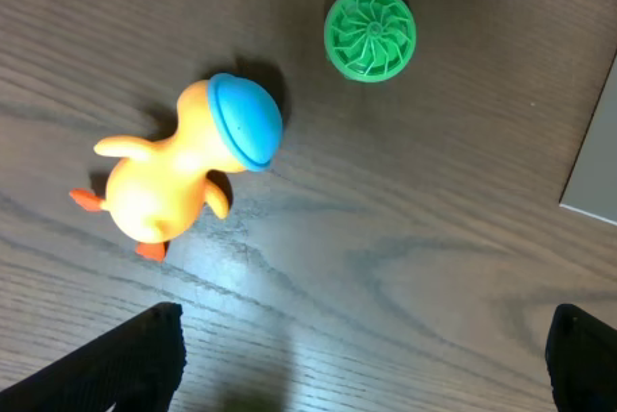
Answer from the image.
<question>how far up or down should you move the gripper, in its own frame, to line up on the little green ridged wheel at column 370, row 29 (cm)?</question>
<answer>Up by 3.7 centimeters.</answer>
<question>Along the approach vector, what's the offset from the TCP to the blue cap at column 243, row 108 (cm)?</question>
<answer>13.7 centimeters.</answer>
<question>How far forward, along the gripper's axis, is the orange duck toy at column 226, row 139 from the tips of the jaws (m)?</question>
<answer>0.127 meters.</answer>
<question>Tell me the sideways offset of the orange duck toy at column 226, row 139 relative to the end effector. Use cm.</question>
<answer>Left by 6.4 centimeters.</answer>
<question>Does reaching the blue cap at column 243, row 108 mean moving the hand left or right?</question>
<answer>Left.</answer>
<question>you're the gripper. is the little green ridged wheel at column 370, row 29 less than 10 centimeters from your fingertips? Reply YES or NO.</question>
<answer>NO.</answer>
